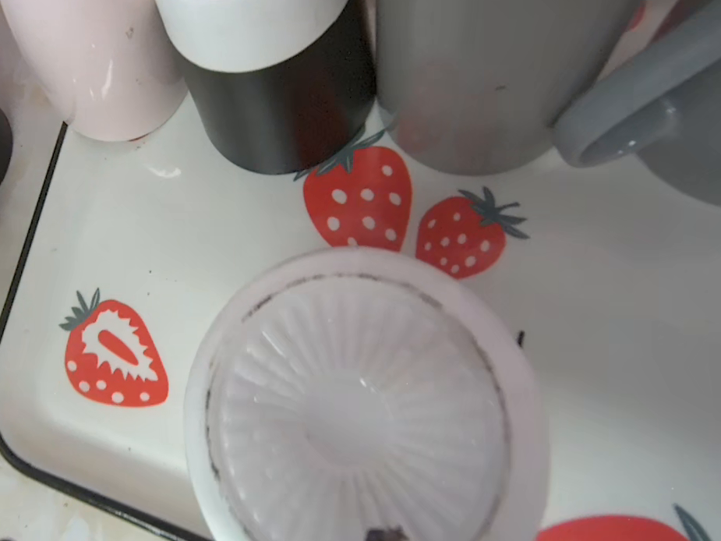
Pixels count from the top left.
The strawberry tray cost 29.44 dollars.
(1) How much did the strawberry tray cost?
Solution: 29.44 dollars
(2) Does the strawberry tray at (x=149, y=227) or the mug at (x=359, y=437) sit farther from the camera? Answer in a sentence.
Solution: The strawberry tray is deeper.
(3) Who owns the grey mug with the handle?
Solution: Can't tell from the photo.
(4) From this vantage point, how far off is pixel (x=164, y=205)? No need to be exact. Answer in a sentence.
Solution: It's 25 cm away.
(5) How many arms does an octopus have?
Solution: Eight arms.
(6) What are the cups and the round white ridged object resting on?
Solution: A white tray with strawberry pictures.
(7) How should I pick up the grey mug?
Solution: Hold it firmly by its handle and lift it straight up, keeping clear of the other cups.
